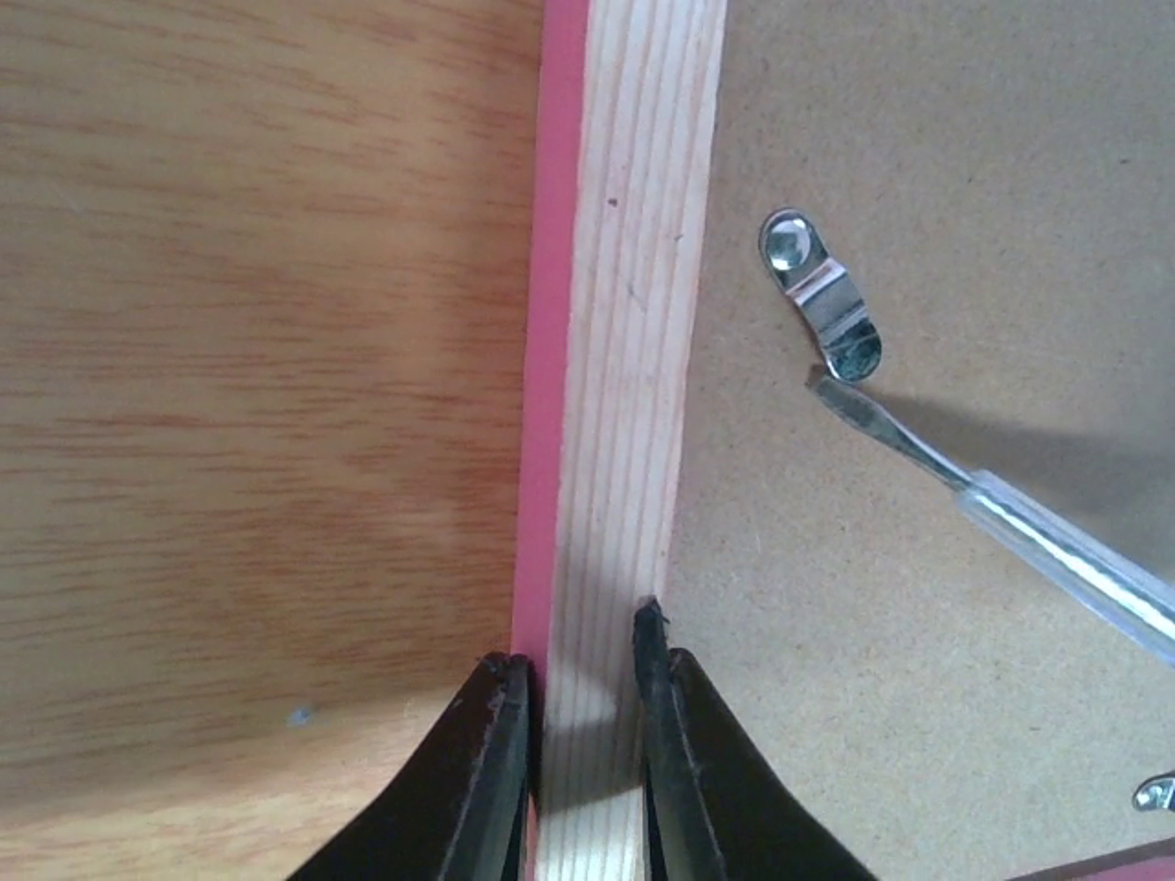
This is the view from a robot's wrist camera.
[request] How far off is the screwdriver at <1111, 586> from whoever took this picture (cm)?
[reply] 8.3 centimetres from the camera.
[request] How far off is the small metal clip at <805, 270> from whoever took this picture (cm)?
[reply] 9.5 centimetres from the camera.
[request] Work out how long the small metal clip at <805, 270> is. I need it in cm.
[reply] Estimated 2.7 centimetres.
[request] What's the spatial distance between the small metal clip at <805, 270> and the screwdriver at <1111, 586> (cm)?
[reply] I get 5.3 centimetres.
